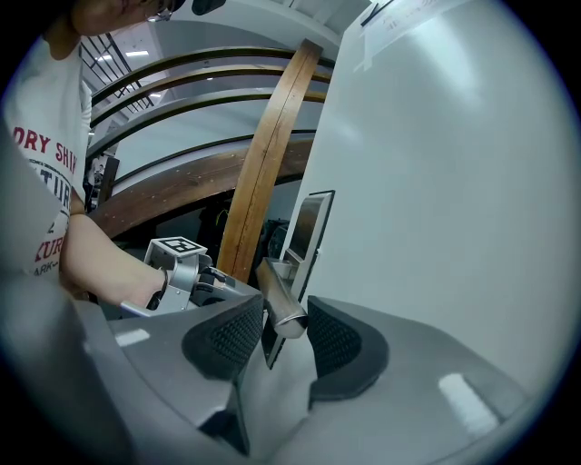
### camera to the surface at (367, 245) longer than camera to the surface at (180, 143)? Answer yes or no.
no

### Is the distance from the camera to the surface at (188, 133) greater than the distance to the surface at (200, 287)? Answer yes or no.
yes

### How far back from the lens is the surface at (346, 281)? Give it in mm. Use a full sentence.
The image puts the surface at (346, 281) at a depth of 139 mm.

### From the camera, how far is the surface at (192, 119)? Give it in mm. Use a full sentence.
Measured from the camera, the surface at (192, 119) is 1486 mm away.

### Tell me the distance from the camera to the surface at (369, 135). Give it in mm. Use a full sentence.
Looking through the camera, the surface at (369, 135) is about 148 mm away.

